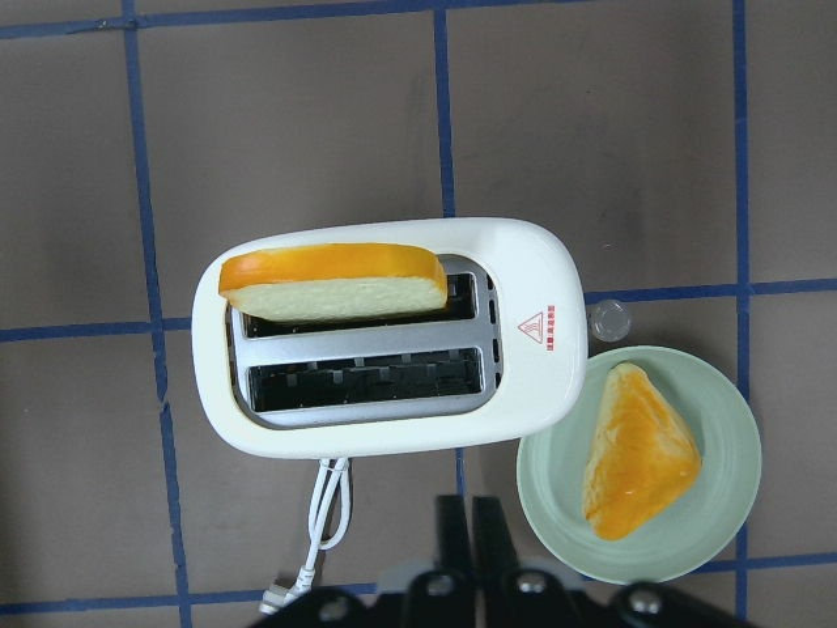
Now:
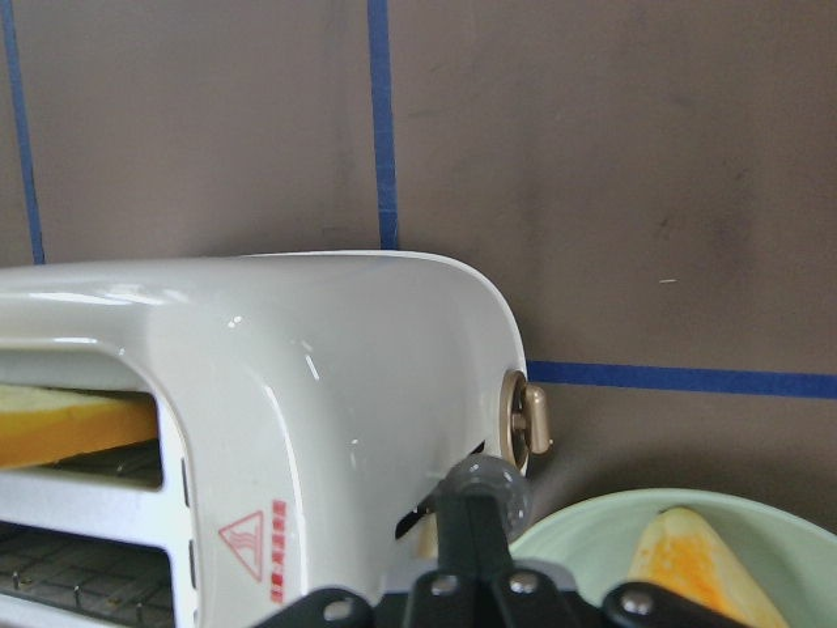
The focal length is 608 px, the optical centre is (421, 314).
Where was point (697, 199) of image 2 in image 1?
[618, 204]
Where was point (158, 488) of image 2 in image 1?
[472, 319]
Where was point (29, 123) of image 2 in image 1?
[147, 150]
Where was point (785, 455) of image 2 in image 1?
[665, 330]
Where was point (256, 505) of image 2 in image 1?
[539, 310]
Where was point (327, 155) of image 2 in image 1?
[408, 178]
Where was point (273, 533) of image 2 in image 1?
[548, 320]
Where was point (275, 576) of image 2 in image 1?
[549, 338]
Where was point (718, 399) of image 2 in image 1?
[633, 305]
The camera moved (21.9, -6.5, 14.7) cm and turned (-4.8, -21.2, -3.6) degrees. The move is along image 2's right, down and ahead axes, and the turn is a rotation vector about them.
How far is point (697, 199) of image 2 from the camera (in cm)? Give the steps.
In image 1: (618, 204)
Lens distortion: small
With the camera's turn undone = (618, 204) rotated by (4.8, 21.2, 3.6) degrees = (935, 142)
Shift in x = 935 - 697 = 238 px
Pixels from centre = 935 - 421 = 514 px
Depth = (focal length * move right - pixels from centre * move ahead) / shift = (608 * 21.9 - 514 * 14.7) / 238 = (13315.2 - 7555.8) / 238 = 5759.4 / 238 = 24.2 cm
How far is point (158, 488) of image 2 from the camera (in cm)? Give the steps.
In image 1: (472, 319)
Lens distortion: small
With the camera's turn undone = (472, 319) rotated by (4.8, 21.2, 3.6) degrees = (719, 276)
Shift in x = 719 - 158 = 561 px
Pixels from centre = 719 - 421 = 298 px
Depth = (focal length * move right - pixels from centre * move ahead) / shift = (608 * 21.9 - 298 * 14.7) / 561 = (13315.2 - 4380.6) / 561 = 8934.6 / 561 = 15.9 cm
